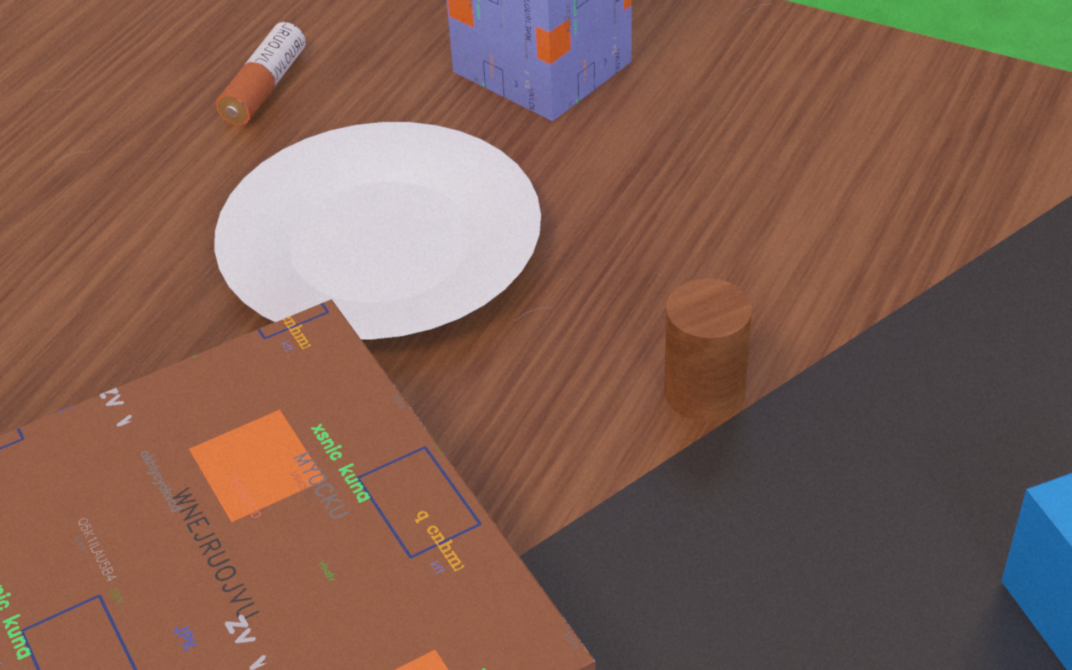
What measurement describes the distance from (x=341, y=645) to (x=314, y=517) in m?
0.06

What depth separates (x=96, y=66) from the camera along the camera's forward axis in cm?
86.2

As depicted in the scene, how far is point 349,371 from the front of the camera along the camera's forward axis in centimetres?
62.5

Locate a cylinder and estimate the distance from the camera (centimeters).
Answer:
(707,348), 64.3 centimeters

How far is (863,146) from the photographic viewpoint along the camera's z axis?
0.79m

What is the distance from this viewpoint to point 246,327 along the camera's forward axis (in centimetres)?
72.1

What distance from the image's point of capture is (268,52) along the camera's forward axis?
2.737 ft

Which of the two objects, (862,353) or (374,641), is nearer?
(374,641)

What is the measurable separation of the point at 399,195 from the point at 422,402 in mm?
129

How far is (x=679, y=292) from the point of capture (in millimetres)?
657

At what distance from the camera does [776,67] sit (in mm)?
839

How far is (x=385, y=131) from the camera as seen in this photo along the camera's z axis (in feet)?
2.60

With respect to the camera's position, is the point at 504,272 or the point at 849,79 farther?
the point at 849,79

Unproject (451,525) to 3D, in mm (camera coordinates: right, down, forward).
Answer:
(-29, 66, 572)

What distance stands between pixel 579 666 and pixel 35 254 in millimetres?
365

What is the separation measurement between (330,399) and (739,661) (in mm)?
177

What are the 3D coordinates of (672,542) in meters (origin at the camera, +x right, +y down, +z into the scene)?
(0.052, 0.079, 0.630)

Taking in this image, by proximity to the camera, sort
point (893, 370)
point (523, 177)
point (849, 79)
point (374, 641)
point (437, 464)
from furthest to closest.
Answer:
point (849, 79)
point (523, 177)
point (893, 370)
point (437, 464)
point (374, 641)
